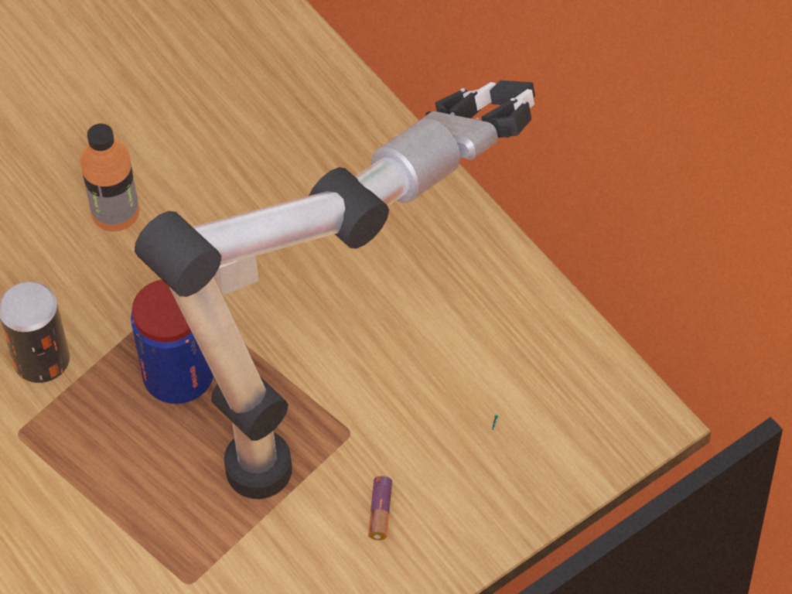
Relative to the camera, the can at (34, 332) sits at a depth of two hundred ninety-one centimetres.
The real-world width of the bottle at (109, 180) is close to six centimetres.
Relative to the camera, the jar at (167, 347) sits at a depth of two hundred eighty-eight centimetres.
